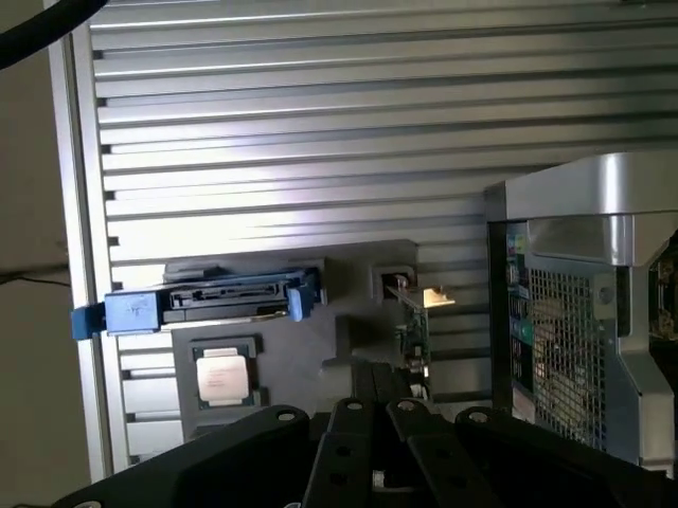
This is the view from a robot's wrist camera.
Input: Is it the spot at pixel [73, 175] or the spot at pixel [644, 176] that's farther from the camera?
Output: The spot at pixel [73, 175].
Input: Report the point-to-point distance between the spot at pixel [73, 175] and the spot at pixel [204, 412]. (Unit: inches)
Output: Around 9.3 inches.
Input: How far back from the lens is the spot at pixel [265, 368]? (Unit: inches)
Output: Around 14.3 inches.
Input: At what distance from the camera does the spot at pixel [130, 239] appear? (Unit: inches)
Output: Around 14.4 inches.
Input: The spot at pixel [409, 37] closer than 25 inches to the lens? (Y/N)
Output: Y.
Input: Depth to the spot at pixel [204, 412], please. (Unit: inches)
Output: Around 14.2 inches.
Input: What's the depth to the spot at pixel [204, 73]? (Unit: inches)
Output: Around 14.1 inches.
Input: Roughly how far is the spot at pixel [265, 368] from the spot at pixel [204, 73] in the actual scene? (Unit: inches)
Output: Around 10.3 inches.
